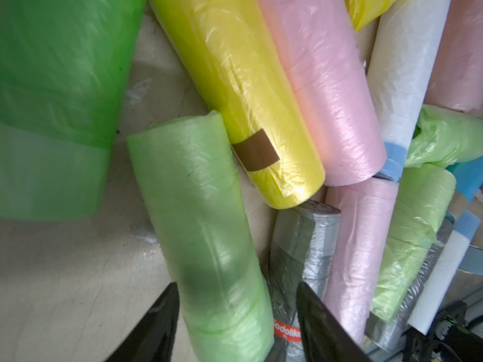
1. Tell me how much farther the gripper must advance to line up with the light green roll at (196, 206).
0.9 centimetres
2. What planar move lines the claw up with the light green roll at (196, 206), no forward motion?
Left 1.8 centimetres, up 3.8 centimetres
